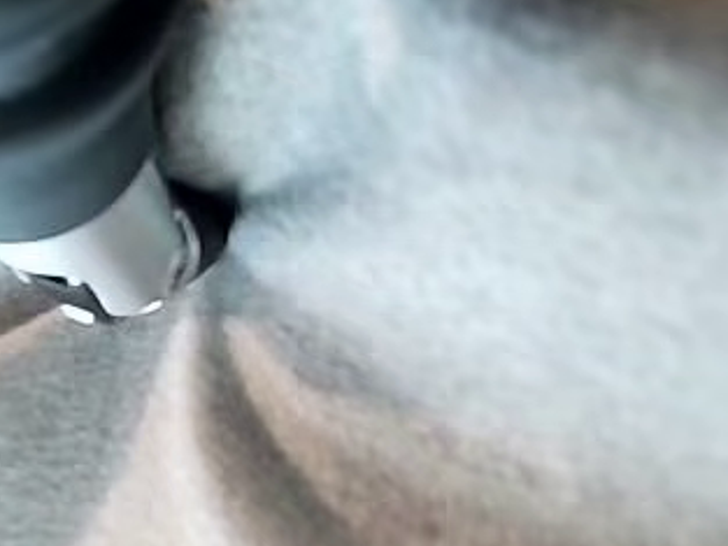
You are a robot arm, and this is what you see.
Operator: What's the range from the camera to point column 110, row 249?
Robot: About 8.9 centimetres
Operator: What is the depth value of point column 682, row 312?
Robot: About 9.1 centimetres
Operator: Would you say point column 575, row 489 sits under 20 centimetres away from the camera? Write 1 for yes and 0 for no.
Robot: 1
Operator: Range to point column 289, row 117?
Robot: About 9.0 centimetres
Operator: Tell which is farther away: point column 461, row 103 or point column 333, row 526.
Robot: Point column 333, row 526
